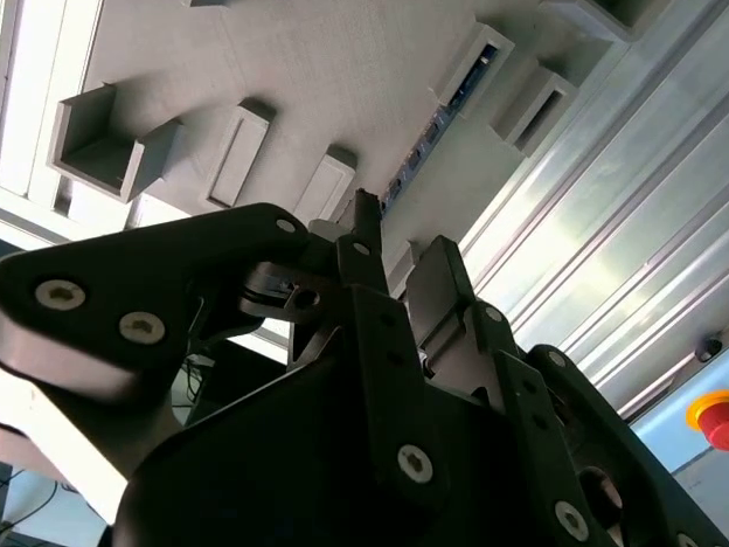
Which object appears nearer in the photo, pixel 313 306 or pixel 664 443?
pixel 313 306

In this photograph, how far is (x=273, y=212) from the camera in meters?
0.116

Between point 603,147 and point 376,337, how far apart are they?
0.209 meters

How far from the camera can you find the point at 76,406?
67 mm

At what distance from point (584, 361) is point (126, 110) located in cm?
31.7

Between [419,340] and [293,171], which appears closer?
[419,340]

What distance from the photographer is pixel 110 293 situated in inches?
2.89

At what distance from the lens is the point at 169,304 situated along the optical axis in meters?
0.077

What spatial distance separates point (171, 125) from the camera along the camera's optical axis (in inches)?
8.94

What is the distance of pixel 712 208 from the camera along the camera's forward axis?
25.3 cm

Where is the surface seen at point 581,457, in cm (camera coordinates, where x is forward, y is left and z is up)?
(10.5, -5.0, -4.2)

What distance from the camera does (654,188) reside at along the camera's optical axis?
0.249 m

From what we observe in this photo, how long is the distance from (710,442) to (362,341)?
30.0 centimetres

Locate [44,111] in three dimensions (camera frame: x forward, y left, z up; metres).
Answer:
(0.240, 0.167, 0.085)

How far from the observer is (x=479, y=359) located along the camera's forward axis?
0.109m

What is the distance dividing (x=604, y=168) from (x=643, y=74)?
48mm

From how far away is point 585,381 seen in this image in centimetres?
12.0

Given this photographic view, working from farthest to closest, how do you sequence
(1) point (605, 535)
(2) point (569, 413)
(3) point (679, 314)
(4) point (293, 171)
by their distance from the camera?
(3) point (679, 314) → (4) point (293, 171) → (2) point (569, 413) → (1) point (605, 535)

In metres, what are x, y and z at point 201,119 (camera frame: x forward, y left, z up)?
(0.232, 0.082, 0.077)

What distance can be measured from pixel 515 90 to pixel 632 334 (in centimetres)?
18.4

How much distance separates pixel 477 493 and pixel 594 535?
18mm

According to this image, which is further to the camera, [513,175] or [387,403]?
[513,175]

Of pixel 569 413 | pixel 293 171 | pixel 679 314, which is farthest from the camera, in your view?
pixel 679 314
